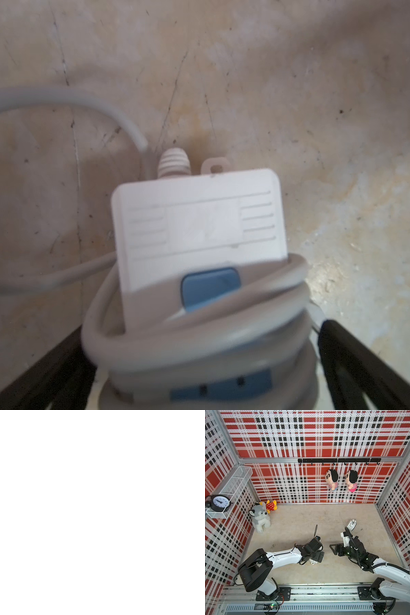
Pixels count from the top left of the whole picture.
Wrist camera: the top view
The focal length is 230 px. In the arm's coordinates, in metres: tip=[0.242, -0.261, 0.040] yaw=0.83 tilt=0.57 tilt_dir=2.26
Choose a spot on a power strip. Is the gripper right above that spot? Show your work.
Power strip: at (197, 219)
Spot straight below the gripper: (203, 306)
Gap right in the picture ~ -0.006 m
Gap up in the picture ~ 0.043 m
Picture right, in the arm's axes = (cos(yaw), sin(yaw)) = (cos(0.83), sin(0.83)) = (0.675, 0.738)
Picture up, in the arm's axes = (-sin(yaw), cos(yaw)) = (-0.738, 0.675)
Move = gap right * picture right + gap up * picture up = -0.006 * (0.675, 0.738) + 0.043 * (-0.738, 0.675) = (-0.036, 0.025) m
New position = tip + move = (0.242, -0.261) + (-0.036, 0.025) = (0.206, -0.236) m
Length of the move = sqrt((-0.036)**2 + 0.025**2) = 0.044 m
Lined up (within 0.02 m)? 0.044 >= 0.02, so no
